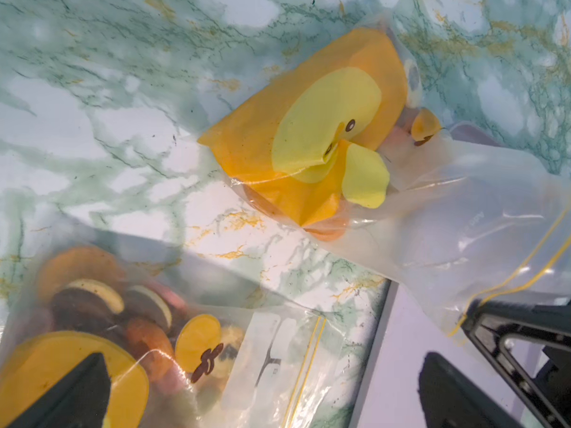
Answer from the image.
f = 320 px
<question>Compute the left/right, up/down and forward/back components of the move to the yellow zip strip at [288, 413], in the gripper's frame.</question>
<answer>You'd move 0.9 inches right, 6.7 inches down and 3.4 inches forward.</answer>
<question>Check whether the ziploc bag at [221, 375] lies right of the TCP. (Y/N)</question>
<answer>N.</answer>
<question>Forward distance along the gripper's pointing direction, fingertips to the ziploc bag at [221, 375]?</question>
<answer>2.4 inches or so.</answer>
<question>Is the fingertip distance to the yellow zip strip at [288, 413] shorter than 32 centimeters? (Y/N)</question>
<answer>Y.</answer>
